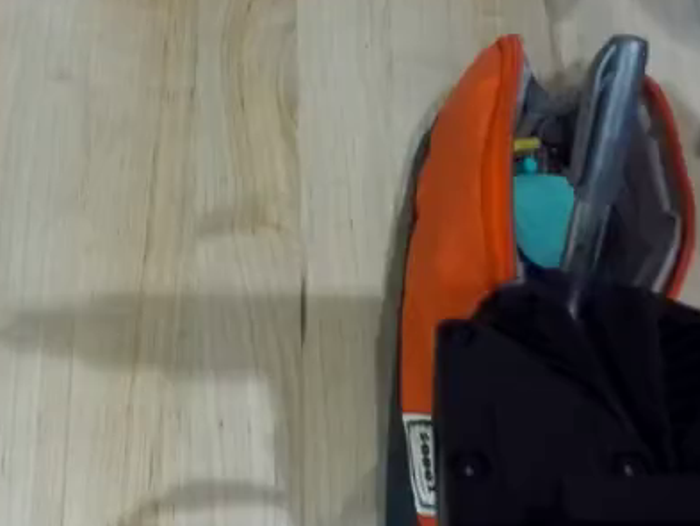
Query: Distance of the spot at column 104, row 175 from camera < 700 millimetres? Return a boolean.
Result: true
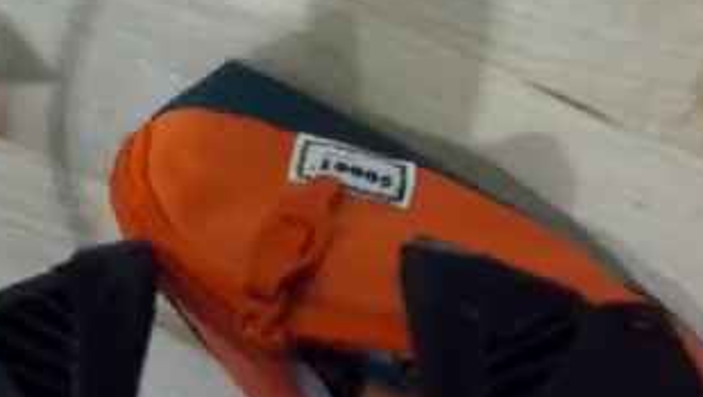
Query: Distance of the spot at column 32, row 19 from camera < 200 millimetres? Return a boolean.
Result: false
